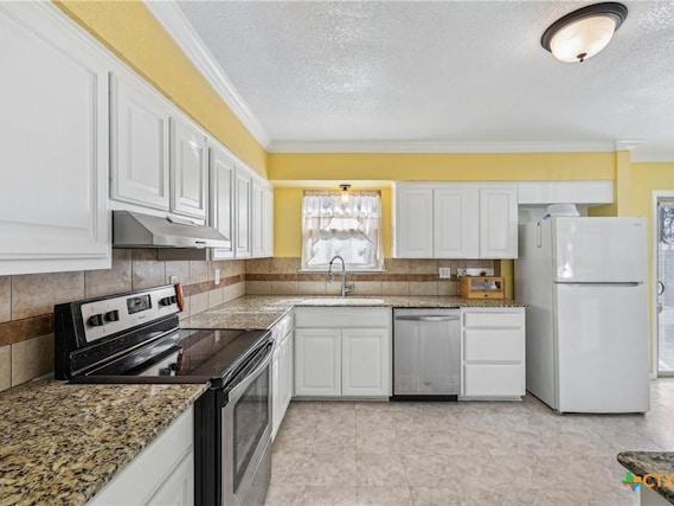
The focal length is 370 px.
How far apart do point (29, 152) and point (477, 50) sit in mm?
2054

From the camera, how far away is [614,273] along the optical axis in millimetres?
3019

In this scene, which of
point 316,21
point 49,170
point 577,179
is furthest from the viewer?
point 577,179

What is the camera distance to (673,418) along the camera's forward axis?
2.96 m

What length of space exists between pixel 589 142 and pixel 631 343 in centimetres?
190

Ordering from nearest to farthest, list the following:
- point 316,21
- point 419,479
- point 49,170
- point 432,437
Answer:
point 49,170, point 316,21, point 419,479, point 432,437

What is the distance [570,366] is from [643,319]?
2.38 feet

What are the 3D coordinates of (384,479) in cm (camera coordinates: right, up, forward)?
(29, -136, 219)

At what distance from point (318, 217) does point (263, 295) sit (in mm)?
1037

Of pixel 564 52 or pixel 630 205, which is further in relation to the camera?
pixel 630 205

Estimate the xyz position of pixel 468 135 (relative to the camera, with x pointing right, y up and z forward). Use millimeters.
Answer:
(1238, 1103, 3417)

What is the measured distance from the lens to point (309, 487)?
2120mm

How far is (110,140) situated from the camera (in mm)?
1243

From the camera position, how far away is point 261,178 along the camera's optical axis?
134 inches

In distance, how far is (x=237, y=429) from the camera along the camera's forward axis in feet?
4.90

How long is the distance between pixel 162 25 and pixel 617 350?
3895mm

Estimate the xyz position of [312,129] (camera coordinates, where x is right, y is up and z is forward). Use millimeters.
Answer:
(-223, 1113, 3307)

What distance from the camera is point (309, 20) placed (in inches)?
69.2

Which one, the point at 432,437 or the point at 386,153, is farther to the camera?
the point at 386,153

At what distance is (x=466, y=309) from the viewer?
10.8 feet

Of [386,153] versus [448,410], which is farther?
[386,153]

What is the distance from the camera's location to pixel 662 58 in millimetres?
2066

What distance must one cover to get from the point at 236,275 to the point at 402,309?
1.66m
